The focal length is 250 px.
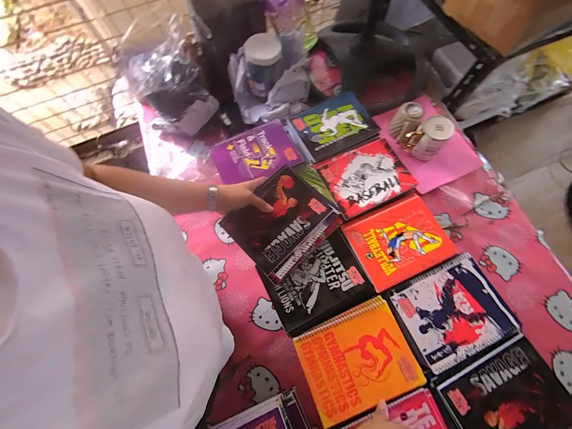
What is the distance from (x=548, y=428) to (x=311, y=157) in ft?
2.170

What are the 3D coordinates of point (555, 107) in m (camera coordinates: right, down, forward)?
(1.112, -0.441, 1.022)

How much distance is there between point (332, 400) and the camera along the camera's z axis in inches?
17.66

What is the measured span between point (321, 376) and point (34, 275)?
456 mm

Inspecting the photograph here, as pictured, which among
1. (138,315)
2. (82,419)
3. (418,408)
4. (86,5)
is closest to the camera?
(82,419)

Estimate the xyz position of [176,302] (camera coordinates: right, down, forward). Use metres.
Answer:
(-0.112, 0.089, 0.253)

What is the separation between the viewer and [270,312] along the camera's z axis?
23.44 inches

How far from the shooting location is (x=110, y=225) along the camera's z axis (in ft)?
0.778

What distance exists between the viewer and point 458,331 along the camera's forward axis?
0.480m

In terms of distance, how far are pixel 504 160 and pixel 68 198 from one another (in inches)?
54.17

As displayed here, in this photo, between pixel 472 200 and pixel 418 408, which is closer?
pixel 418 408

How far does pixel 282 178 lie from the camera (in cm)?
54.5

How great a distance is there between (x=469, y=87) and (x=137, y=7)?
0.937m

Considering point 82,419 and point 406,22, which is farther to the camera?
point 406,22

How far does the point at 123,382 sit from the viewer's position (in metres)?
0.183

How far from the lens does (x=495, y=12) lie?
576mm

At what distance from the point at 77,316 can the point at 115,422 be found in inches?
2.97

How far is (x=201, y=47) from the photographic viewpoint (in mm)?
716

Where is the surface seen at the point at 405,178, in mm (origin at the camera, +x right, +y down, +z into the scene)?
(284, -86, 589)

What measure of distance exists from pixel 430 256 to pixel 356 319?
21.0 centimetres

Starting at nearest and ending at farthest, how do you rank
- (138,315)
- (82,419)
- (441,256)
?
(82,419)
(138,315)
(441,256)

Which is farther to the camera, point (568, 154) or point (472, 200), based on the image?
point (568, 154)

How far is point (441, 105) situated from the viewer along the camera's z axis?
0.797 m
